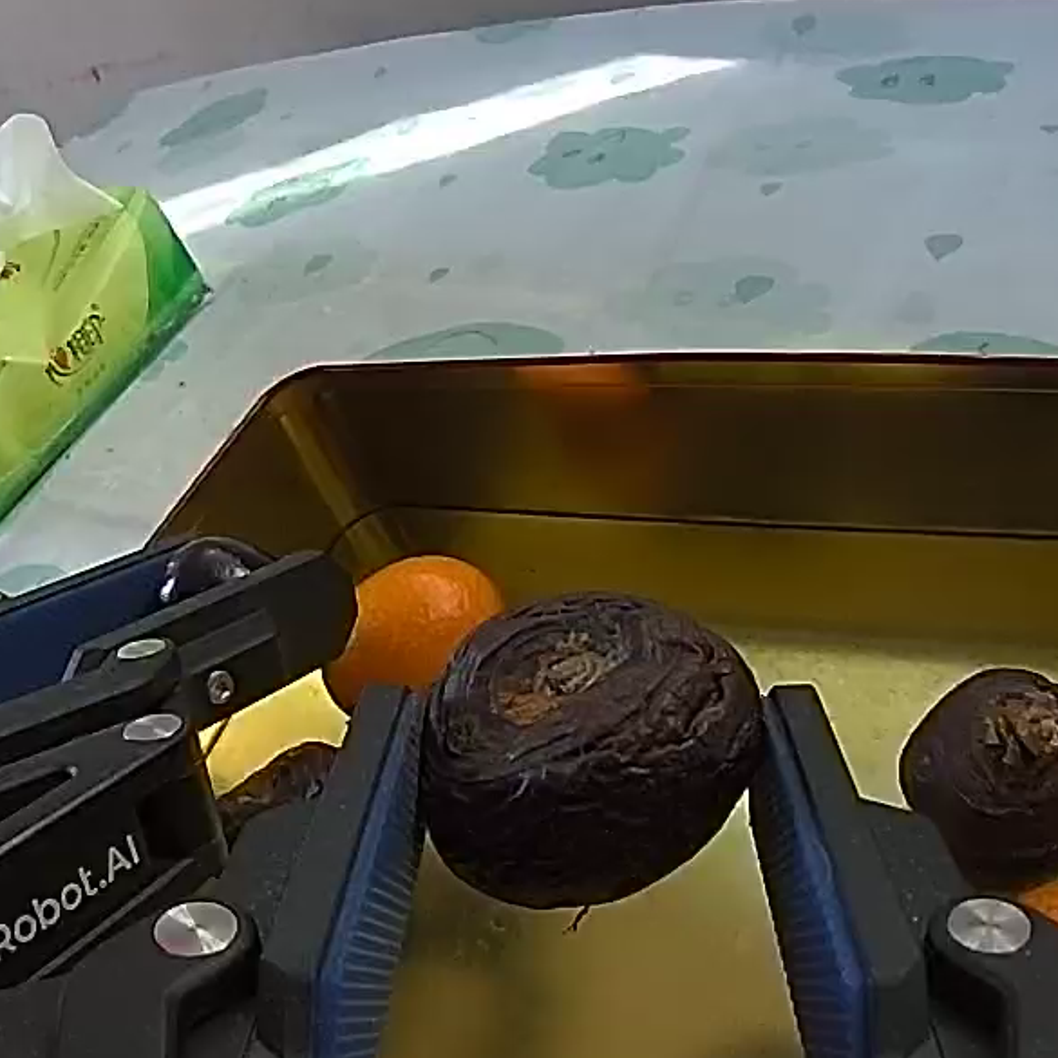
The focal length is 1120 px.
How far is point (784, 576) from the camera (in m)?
0.23
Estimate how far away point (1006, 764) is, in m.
0.17
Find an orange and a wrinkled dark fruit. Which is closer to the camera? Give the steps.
Orange: pixel (425, 603), depth ≈ 21.8 cm
Wrinkled dark fruit: pixel (586, 733), depth ≈ 10.6 cm
Depths: 10.6 < 21.8
Closer: wrinkled dark fruit
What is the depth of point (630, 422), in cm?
23.7
